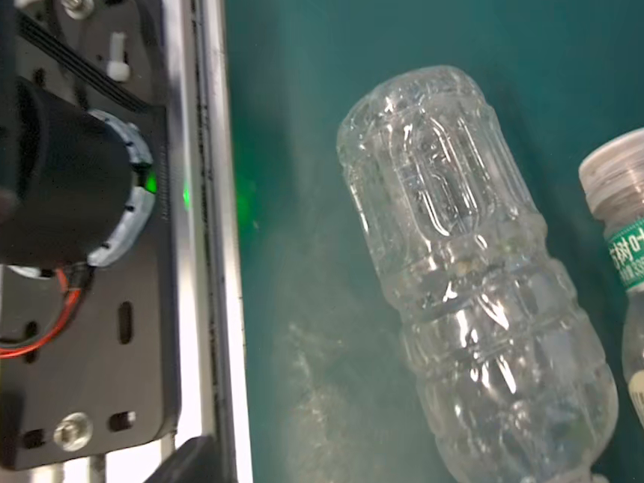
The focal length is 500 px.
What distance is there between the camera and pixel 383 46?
231 millimetres

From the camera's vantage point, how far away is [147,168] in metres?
0.232

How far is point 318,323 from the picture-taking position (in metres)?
0.222

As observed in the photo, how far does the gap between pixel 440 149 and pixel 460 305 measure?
0.164ft

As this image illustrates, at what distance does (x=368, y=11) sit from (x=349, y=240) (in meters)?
0.104

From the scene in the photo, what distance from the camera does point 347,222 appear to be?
0.224m

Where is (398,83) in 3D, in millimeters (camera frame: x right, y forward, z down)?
(28, 178, -54)

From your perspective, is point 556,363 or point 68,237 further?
point 68,237

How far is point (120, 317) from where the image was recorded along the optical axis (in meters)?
0.227

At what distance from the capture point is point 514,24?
215 mm

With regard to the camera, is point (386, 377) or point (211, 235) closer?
point (386, 377)

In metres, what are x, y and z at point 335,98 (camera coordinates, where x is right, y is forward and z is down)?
(0.008, 0.233, -0.063)

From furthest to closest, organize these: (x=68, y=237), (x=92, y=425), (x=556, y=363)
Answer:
(x=92, y=425)
(x=68, y=237)
(x=556, y=363)

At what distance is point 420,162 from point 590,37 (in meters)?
0.114

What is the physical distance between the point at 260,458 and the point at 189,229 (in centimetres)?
9.3

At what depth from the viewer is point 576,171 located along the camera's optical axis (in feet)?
0.658

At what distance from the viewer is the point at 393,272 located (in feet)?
0.566

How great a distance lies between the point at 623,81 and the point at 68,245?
0.233m

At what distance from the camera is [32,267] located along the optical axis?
0.213 meters

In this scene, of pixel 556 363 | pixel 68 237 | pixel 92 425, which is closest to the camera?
pixel 556 363

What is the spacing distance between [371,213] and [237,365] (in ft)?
0.296

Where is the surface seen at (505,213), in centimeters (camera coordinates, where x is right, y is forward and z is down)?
(6.2, 16.1, -0.9)

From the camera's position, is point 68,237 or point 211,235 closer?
point 68,237
